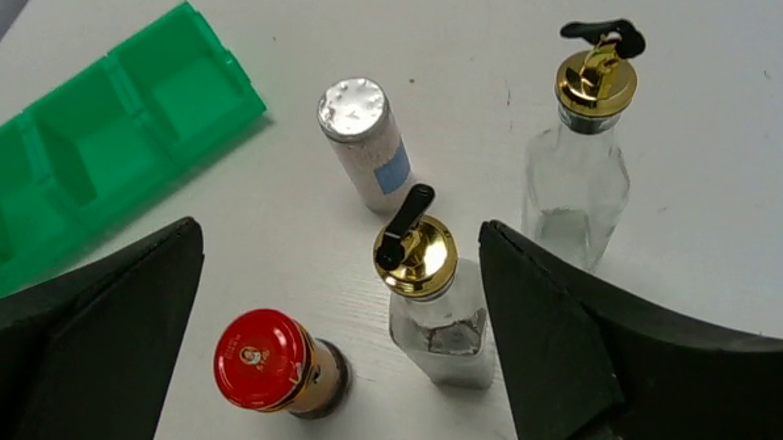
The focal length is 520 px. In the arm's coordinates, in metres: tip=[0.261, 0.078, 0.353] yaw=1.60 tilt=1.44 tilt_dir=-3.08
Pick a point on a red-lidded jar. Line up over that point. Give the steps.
Red-lidded jar: at (273, 367)
Where the gripper would land: (419, 344)
Error right in the image: about -0.106 m
Error up in the image: about 0.001 m
Image right, in the arm's axes = (cos(yaw), sin(yaw)) = (cos(1.60), sin(1.60)) = (-0.029, 1.000)
Image up, in the arm's axes = (-sin(yaw), cos(yaw)) = (-1.000, -0.029)
Move = error right * image right + error up * image up = -0.106 * (-0.029, 1.000) + 0.001 * (-1.000, -0.029) = (0.002, -0.106) m
Target = tip + move = (0.261, 0.078) + (0.002, -0.106) = (0.263, -0.028) m
Length of the move = sqrt(0.002^2 + (-0.106)^2) = 0.106 m
Already lined up (within 0.02 m)? 0.106 >= 0.02, so no
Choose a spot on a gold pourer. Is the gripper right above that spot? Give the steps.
Gold pourer: at (417, 258)
Where the gripper would land: (419, 344)
Error right in the image: about 0.012 m
Error up in the image: about 0.016 m
Image right, in the arm's axes = (cos(yaw), sin(yaw)) = (cos(1.60), sin(1.60)) = (-0.029, 1.000)
Image up, in the arm's axes = (-sin(yaw), cos(yaw)) = (-1.000, -0.029)
Move = error right * image right + error up * image up = 0.012 * (-0.029, 1.000) + 0.016 * (-1.000, -0.029) = (-0.016, 0.012) m
Target = tip + move = (0.261, 0.078) + (-0.016, 0.012) = (0.245, 0.090) m
Length of the move = sqrt((-0.016)^2 + 0.012^2) = 0.02000 m
Lined up (within 0.02 m)? 0.02000 >= 0.02, so no
